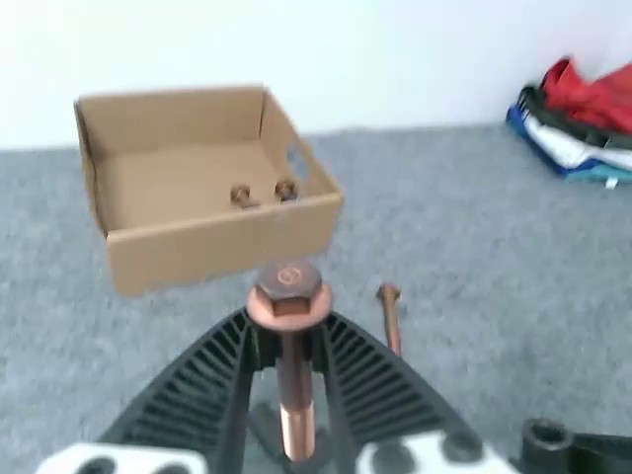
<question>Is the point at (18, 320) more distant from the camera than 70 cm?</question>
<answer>no</answer>
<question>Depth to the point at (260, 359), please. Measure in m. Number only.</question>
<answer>0.109</answer>
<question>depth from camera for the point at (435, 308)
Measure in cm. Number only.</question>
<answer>40.5</answer>
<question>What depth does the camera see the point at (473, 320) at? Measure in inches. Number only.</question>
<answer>15.9</answer>
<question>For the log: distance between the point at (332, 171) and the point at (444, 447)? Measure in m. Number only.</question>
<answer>0.460</answer>
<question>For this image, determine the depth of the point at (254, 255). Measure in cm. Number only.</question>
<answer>38.3</answer>
